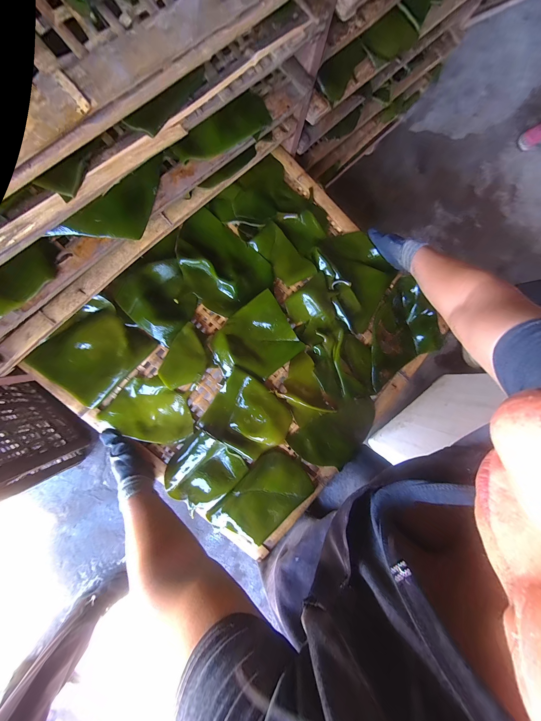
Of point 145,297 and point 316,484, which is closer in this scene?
point 145,297

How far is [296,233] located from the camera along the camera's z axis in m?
0.601

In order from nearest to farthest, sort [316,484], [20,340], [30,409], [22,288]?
[22,288] < [20,340] < [316,484] < [30,409]

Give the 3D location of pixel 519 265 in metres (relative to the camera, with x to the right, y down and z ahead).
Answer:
(1.601, -0.609, 1.544)

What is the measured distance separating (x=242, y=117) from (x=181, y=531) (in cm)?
71.1

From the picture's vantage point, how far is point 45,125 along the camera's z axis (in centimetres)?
20.1

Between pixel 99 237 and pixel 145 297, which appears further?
pixel 145 297

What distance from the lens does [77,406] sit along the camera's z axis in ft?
1.689

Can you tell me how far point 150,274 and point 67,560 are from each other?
142.9 centimetres

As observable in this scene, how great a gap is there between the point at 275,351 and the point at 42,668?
1.483m

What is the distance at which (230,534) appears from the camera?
55.3 cm

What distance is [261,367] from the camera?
0.553 m

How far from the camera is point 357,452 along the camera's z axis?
0.605m

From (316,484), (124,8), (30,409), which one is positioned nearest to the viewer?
(124,8)

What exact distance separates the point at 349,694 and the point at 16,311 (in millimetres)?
536

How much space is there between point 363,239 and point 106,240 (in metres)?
0.581

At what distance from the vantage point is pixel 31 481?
2.333 ft

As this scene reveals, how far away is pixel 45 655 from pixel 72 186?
1595 mm

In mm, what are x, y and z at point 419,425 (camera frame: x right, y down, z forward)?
(679, 293, 1090)

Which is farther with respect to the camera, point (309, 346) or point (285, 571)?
point (309, 346)

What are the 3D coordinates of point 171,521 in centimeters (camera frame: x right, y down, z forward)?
(-16.4, 26.8, 39.8)

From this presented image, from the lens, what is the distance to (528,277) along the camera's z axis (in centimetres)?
155.8

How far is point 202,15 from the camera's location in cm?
22.9
